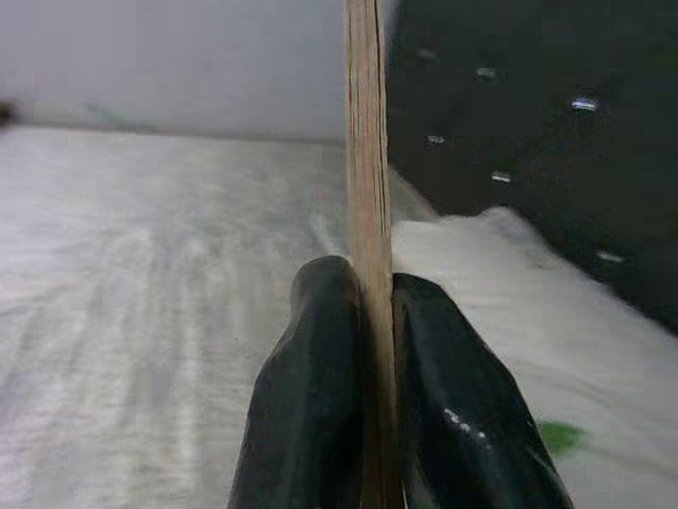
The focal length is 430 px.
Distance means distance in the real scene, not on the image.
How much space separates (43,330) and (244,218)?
17.27 inches

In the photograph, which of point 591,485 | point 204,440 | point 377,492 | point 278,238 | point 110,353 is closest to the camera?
point 377,492

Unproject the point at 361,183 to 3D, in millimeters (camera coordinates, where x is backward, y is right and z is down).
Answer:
(-95, 4, -15)

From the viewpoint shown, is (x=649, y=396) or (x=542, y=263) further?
(x=542, y=263)

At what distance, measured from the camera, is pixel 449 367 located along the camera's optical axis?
6.4 cm

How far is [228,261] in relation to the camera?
0.802 metres

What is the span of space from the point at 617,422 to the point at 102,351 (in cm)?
60.6

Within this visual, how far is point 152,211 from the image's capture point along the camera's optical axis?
911mm

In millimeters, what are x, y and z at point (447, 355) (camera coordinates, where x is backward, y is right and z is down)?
(-66, 16, 16)

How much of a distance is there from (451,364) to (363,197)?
43 millimetres

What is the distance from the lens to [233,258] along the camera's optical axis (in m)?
0.811

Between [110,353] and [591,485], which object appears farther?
[110,353]

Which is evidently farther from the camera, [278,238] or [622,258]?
[278,238]

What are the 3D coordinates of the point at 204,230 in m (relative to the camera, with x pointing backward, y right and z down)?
(-0.881, -0.280, -0.046)

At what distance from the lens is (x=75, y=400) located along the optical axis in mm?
510

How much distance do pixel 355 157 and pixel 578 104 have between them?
744mm

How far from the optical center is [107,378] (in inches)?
21.40

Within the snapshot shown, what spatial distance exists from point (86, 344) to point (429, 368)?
641 mm

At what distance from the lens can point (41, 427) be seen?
1.556 ft

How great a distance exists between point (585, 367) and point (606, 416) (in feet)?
0.176

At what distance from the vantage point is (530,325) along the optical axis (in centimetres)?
50.1

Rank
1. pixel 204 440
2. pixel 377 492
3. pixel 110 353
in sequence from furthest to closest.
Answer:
pixel 110 353, pixel 204 440, pixel 377 492

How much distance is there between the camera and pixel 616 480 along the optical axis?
37.8 centimetres
